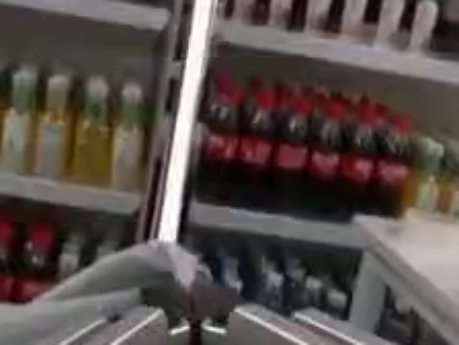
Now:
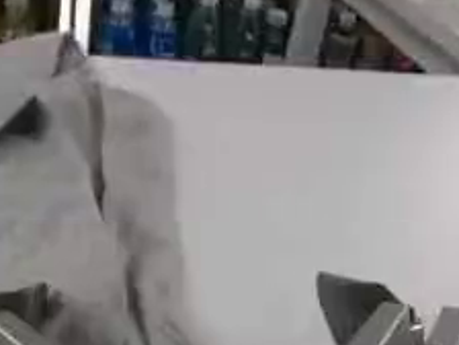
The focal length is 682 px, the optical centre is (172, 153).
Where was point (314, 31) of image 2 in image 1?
[369, 316]
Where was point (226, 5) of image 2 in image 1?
[289, 285]
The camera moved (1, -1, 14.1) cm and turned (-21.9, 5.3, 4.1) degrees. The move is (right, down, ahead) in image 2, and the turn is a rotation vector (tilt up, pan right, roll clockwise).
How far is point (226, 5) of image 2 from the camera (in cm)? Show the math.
In image 1: (289, 285)
Lens distortion: small
Without the rotation = (289, 285) rotated by (21.9, -5.3, -4.1) degrees = (224, 15)
Parallax in y = 15 - 5 = 10 px
Pixels from centre = 15 - 153 = -138 px
Depth = (focal length × move down - pixels from centre × move ahead) / parallax = (682 × (-1) - (-138) × 14.1) / 10 = (-682 - (-1945.8)) / 10 = 1263.8 / 10 = 126.4 cm
